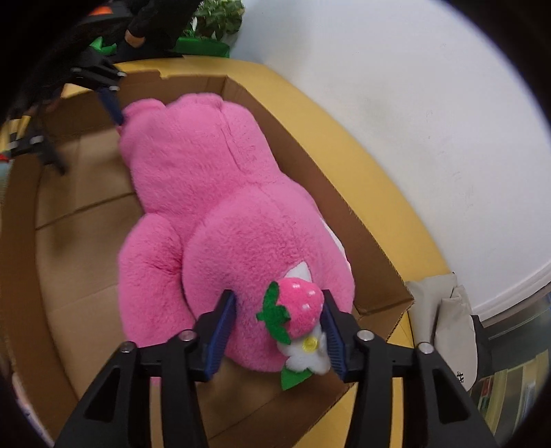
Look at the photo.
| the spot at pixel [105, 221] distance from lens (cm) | 17.3 |
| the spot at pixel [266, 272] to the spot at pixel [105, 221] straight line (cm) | 19.2 |
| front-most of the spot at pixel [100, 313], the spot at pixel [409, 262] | spot at pixel [100, 313] |
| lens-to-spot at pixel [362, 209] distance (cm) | 39.3 |
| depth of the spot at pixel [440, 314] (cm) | 31.9 |
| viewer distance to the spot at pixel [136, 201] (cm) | 20.0 |
